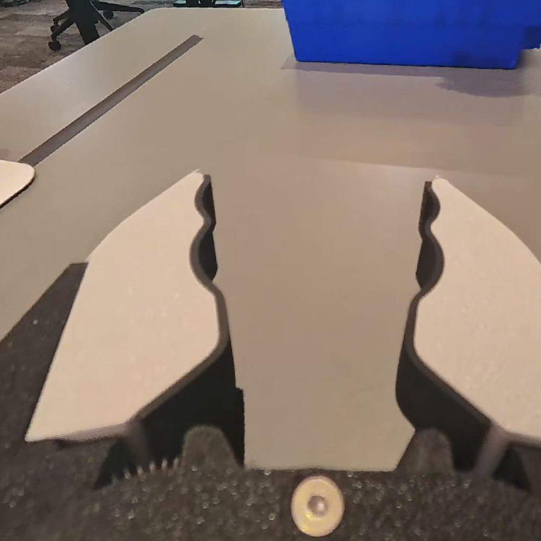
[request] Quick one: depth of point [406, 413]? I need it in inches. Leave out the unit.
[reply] 3.2
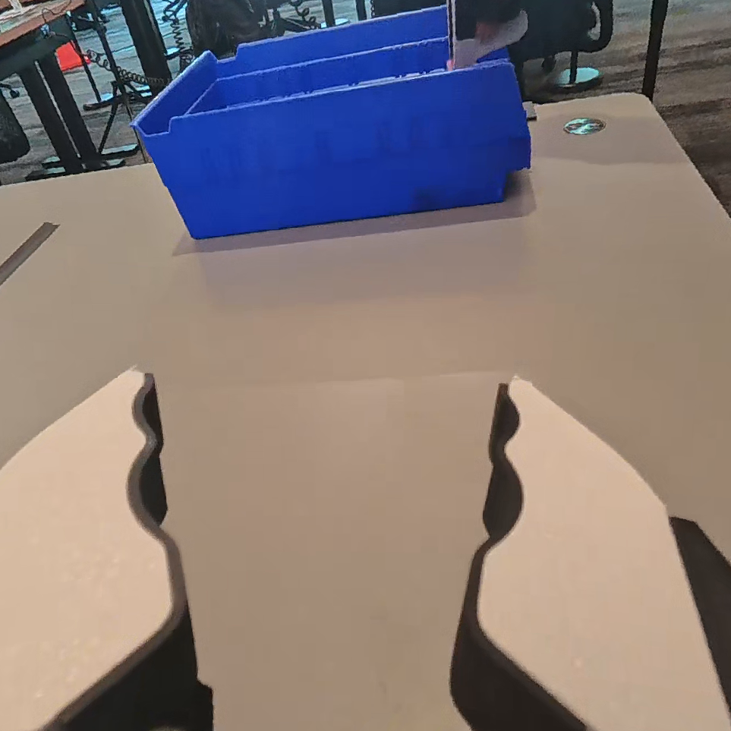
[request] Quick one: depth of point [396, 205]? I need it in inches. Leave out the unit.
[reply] 19.9
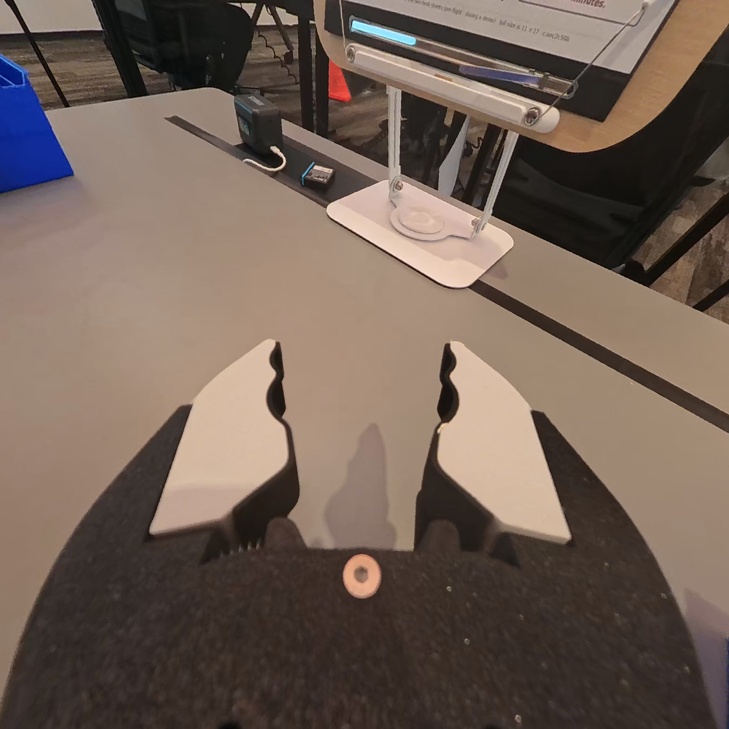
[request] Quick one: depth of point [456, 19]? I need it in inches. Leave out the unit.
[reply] 9.7
